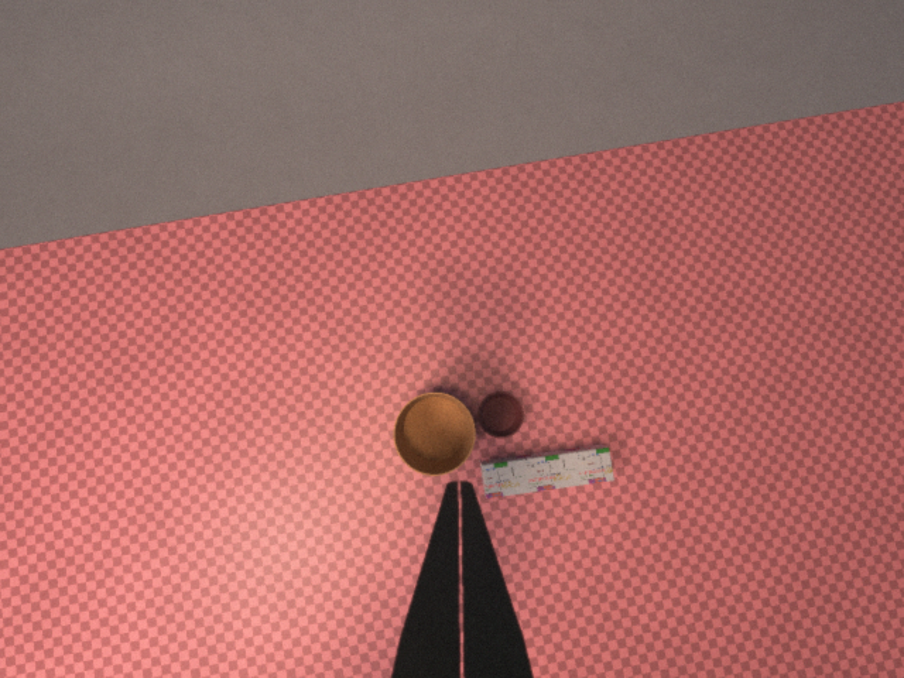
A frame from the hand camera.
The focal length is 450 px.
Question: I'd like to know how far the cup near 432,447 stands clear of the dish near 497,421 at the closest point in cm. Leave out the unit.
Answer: 1.1

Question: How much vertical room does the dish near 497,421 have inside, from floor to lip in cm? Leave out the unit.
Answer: 1.3

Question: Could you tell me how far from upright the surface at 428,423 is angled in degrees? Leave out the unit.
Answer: 90

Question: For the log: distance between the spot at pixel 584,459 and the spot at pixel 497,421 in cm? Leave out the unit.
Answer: 9.8

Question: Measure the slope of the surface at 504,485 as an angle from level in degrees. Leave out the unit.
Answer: 0

